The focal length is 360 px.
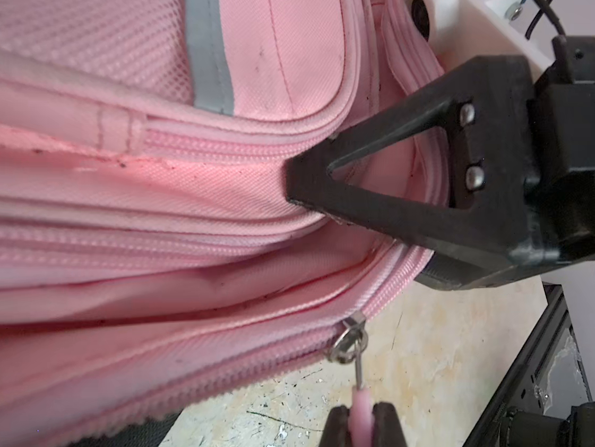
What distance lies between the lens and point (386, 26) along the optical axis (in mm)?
164

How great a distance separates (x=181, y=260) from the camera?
0.110 metres

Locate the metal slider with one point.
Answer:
(347, 345)

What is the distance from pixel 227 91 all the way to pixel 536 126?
0.096 meters

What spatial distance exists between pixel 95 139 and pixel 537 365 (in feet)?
1.899

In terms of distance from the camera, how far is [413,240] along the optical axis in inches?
4.48

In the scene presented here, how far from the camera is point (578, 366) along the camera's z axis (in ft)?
1.829

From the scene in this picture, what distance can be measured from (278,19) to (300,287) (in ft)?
0.284

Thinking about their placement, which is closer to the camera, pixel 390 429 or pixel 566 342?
pixel 390 429

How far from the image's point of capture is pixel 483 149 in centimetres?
10.8

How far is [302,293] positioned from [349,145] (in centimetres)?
5.0

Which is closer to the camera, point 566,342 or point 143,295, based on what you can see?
point 143,295

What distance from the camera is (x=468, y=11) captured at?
144mm

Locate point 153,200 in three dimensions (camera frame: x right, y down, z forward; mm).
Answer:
(-36, -6, 100)

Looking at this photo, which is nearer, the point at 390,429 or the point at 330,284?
the point at 390,429

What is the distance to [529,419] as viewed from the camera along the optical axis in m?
0.363

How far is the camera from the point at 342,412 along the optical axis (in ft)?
0.287

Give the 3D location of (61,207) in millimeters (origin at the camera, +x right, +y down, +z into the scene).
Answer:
(-51, -3, 88)
